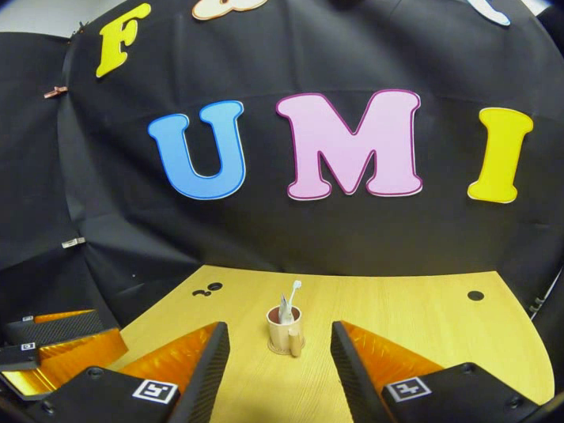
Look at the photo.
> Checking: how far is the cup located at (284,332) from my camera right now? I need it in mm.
About 478 mm.
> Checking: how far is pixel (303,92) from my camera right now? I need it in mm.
About 563 mm.
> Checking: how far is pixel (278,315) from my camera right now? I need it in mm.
About 519 mm.
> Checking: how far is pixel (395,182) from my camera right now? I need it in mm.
About 605 mm.
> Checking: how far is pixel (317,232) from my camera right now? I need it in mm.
About 726 mm.
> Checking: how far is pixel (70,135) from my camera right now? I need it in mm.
About 730 mm.
